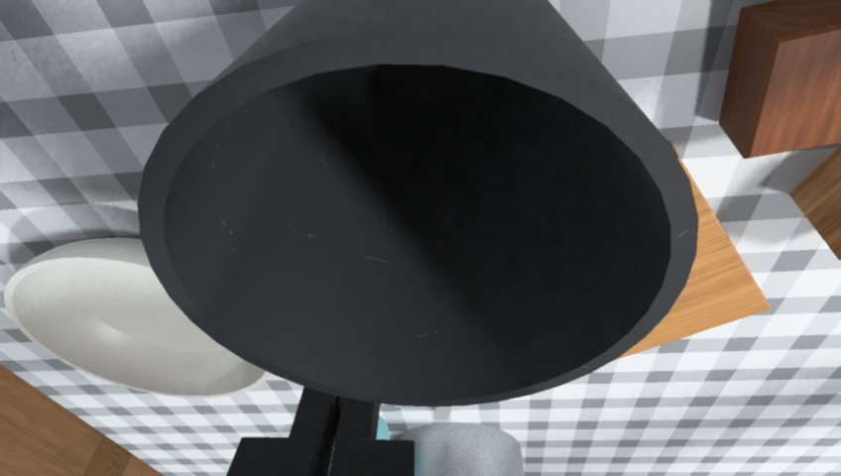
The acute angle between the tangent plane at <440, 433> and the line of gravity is 3°.
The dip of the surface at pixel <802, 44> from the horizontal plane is 0°.
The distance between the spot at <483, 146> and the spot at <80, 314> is 9 inches.
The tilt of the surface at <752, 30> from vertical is 0°.
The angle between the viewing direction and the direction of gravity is 46°.
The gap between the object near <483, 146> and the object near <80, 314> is 4 inches.
